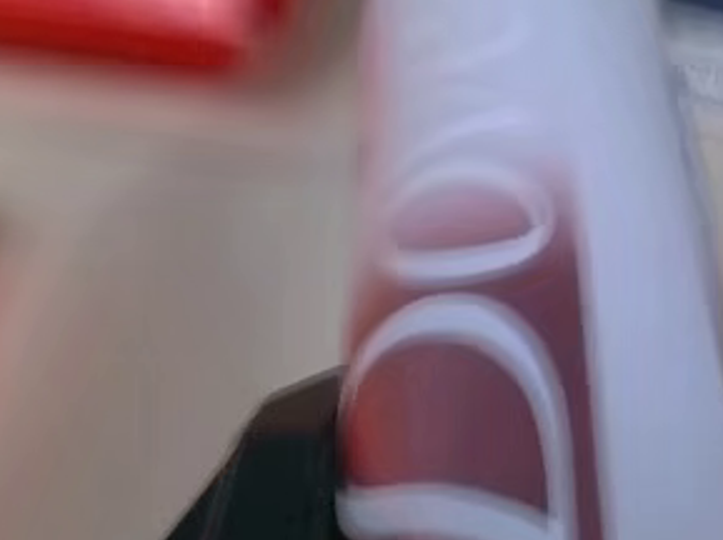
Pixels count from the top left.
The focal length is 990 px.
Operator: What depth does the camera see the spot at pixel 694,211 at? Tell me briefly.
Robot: That's 8.3cm.
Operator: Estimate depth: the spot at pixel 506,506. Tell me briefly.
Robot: Maybe 6.0cm.
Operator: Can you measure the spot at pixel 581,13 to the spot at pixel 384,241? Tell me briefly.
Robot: Just about 3.2cm.
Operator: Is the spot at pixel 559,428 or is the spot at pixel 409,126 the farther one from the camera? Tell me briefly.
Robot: My answer is the spot at pixel 409,126.
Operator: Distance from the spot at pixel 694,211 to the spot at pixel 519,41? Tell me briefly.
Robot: Looks like 2.3cm.
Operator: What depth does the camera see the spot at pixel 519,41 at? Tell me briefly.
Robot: Roughly 9.2cm from the viewpoint.
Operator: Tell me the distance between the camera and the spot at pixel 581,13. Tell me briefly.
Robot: It's about 9.5cm away.
